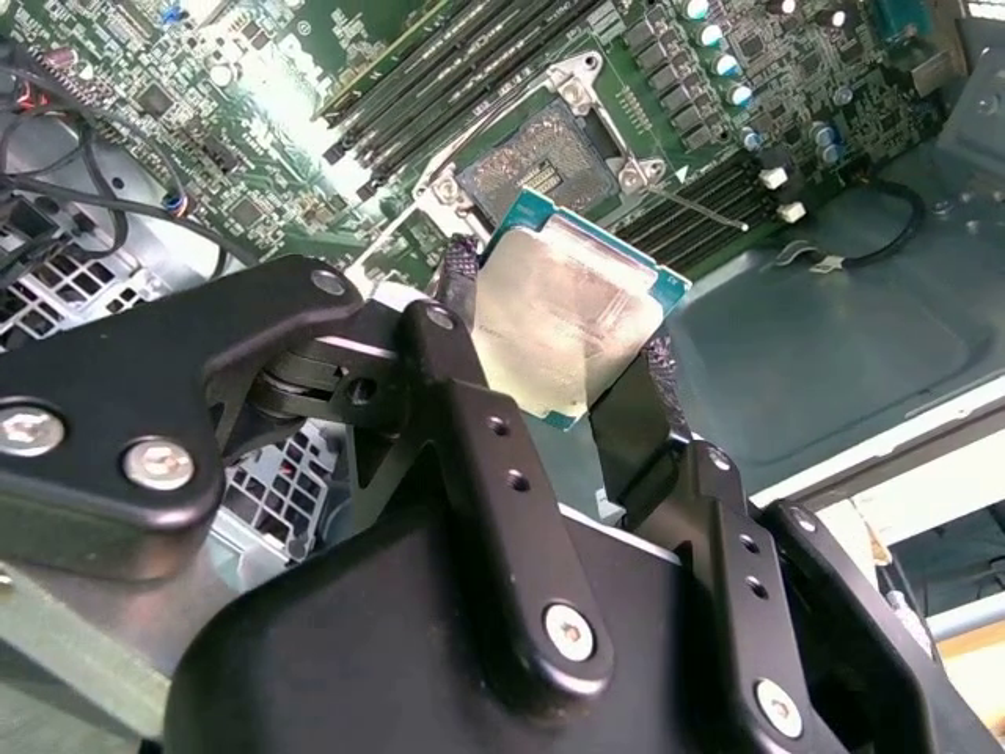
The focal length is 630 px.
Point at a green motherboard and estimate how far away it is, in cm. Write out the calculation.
Position in the image: (316, 121)
Edges: (157, 142), (917, 142)
Span in the image = 917 - 157 = 760 px
Real span ~ 34.5 cm
Depth = focal length * real span / span in the image = 630 * 34.5 / 760 = 28.6 cm
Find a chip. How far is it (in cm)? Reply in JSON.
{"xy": [154, 102], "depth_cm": 27.1}
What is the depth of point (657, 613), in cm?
8.1
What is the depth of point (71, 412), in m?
0.061
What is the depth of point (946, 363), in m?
0.198
